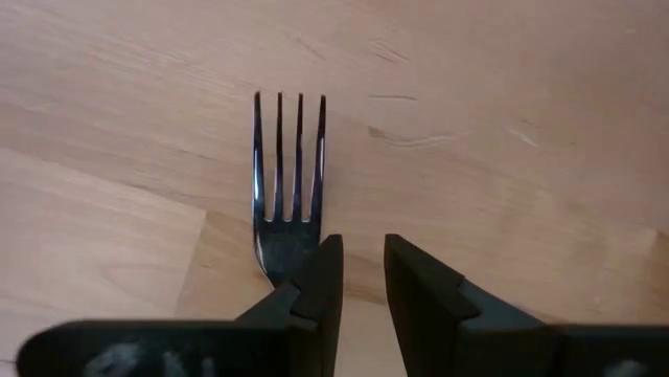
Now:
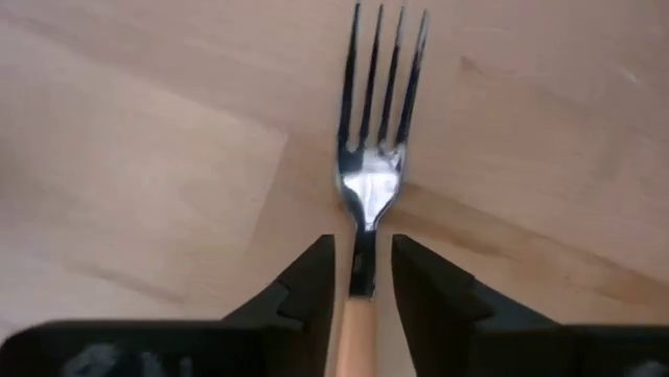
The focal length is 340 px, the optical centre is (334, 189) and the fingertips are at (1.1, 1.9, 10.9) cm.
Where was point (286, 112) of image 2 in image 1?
[203, 190]
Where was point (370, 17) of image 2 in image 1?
[272, 105]
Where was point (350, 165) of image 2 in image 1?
[268, 235]
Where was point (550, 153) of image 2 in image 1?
[456, 211]
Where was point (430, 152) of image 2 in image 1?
[344, 217]
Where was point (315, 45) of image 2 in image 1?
[222, 133]
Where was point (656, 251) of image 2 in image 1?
[562, 294]
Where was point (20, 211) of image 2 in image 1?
out of view
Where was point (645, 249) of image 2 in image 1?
[552, 293]
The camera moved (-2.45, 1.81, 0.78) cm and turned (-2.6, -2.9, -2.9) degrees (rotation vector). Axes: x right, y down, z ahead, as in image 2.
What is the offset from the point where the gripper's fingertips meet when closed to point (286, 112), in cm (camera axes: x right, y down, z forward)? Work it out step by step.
In image 1: (203, 190)
Lens distortion: small
With the camera's turn undone = (203, 190) rotated by (2.6, 2.9, 2.9) degrees = (223, 169)
Parallax in x = 223 - 286 = -63 px
Pixels from centre = 223 - 334 = -111 px
Depth = (focal length * move right - pixels from centre * move ahead) / parallax = (340 * (-2.45) - (-111) * 0.78) / (-63) = (-833 - (-86.58)) / (-63) = -746.42 / (-63) = 11.8 cm
Right of the camera = (x - centre x) * depth / focal length = (286 - 334) * 11.8 / 340 = -1.7 cm
Down from the camera = (y - centre y) * depth / focal length = (112 - 189) * 11.8 / 340 = -2.7 cm
From the fingertips = (right, down, depth) - fingertips = (-1.7, -2.7, 11.8) - (1.1, 1.9, 10.9) = (-2.8, -4.6, 0.9) cm
If I closed now, would that point be between the fingertips? no
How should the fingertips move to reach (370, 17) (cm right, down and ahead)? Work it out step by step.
In image 1: (272, 105)
Lens distortion: small
With the camera's turn undone = (272, 105) rotated by (2.6, 2.9, 2.9) degrees = (294, 87)
Parallax in x = 294 - 370 = -76 px
Pixels from centre = 294 - 334 = -40 px
Depth = (focal length * move right - pixels from centre * move ahead) / parallax = (340 * (-2.45) - (-40) * 0.78) / (-76) = (-833 - (-31.2)) / (-76) = -801.8 / (-76) = 10.5 cm
Right of the camera = (x - centre x) * depth / focal length = (370 - 334) * 10.5 / 340 = 1.1 cm
Down from the camera = (y - centre y) * depth / focal length = (17 - 189) * 10.5 / 340 = -5.3 cm
From the fingertips = (right, down, depth) - fingertips = (1.1, -5.3, 10.5) - (1.1, 1.9, 10.9) = (0.0, -7.2, -0.4) cm
If I closed now, would that point be between the fingertips? no
